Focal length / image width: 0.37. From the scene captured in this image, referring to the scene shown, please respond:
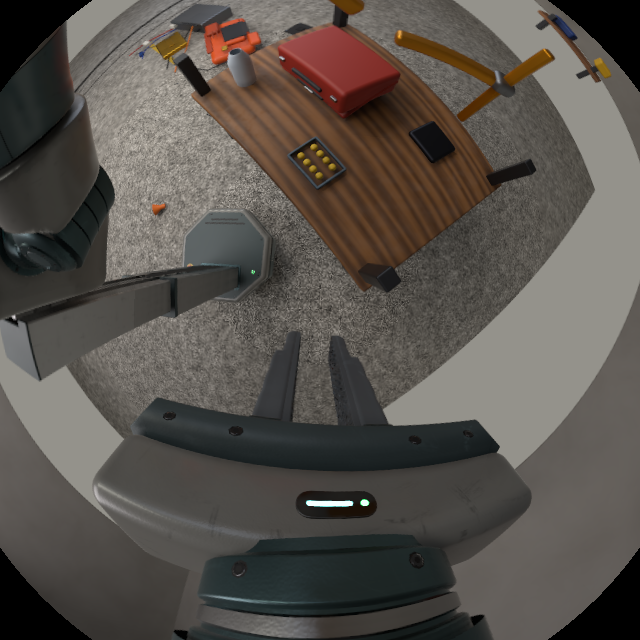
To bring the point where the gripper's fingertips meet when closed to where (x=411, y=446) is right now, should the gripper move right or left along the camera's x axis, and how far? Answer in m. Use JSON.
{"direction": "right", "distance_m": 0.034}

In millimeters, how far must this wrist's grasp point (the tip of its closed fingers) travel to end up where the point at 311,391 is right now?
1645

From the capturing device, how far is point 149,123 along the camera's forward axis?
111.9 cm

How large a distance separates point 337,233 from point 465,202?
20.56 inches

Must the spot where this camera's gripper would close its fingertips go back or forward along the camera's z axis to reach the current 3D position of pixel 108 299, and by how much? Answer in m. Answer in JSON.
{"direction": "forward", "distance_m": 0.144}

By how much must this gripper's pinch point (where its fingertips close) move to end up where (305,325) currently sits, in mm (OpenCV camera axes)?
(-95, 15, 1417)

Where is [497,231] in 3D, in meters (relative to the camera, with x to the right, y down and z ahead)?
(1.461, -0.729, 1.470)

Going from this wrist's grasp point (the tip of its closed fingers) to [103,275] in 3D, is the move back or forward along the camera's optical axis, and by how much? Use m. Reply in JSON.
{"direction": "forward", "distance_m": 0.098}

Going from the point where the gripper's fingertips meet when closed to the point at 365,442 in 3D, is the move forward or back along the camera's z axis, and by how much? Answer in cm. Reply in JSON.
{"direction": "back", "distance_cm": 14.0}

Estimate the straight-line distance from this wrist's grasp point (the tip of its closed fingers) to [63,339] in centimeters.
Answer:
43.4

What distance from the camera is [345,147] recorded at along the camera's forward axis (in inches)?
25.55

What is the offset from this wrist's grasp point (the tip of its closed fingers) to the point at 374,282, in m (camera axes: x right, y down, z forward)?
(0.148, -0.122, 0.399)

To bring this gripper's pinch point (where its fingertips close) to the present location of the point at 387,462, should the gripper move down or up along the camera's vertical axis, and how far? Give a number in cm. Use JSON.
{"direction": "down", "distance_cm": 1.9}

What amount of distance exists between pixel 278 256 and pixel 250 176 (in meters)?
0.601

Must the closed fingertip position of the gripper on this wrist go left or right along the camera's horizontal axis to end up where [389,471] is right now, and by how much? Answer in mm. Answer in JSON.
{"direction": "right", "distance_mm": 24}

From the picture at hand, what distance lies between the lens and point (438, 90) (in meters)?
1.129

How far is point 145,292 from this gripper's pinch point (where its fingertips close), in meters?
0.528

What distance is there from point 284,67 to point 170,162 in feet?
4.216

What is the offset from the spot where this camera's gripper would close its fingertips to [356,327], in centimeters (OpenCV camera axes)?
(26.0, 2.9, 143.3)

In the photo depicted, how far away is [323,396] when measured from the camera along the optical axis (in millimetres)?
1780
